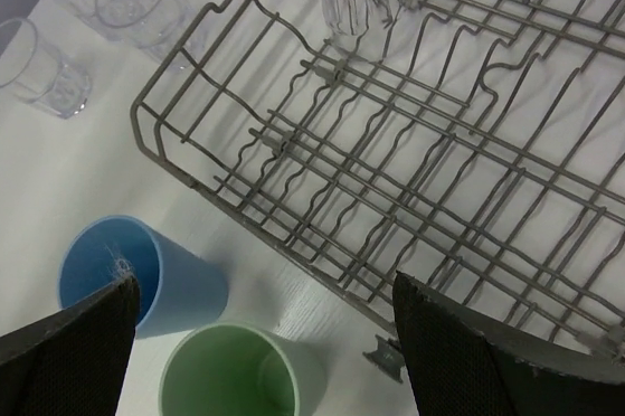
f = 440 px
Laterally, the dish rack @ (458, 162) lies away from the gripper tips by 15.7 centimeters right.
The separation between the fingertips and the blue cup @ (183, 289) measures 17.1 centimeters.
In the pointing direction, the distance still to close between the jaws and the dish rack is 18.7 centimeters.
